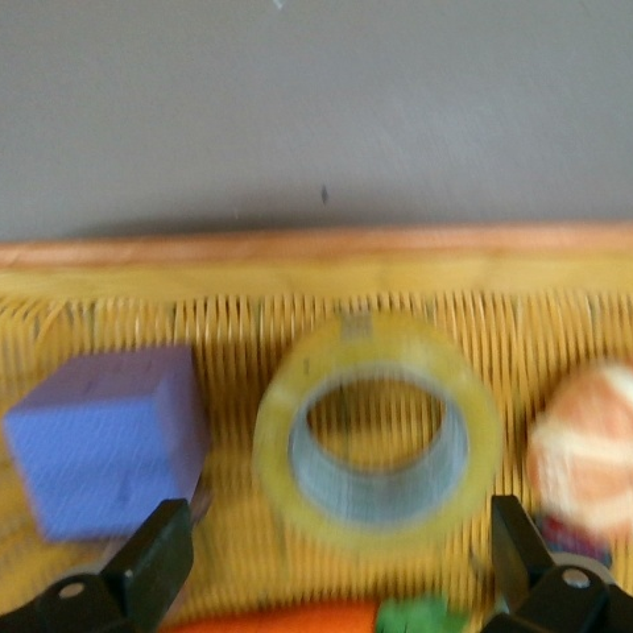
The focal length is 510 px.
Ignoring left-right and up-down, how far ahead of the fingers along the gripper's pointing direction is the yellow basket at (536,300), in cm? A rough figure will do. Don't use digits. ten centimetres
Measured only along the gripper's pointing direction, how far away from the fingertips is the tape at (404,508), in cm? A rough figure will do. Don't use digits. eight centimetres
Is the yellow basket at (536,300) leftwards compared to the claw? no
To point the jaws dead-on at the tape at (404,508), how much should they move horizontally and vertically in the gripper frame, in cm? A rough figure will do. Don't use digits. three centimetres right / four centimetres down
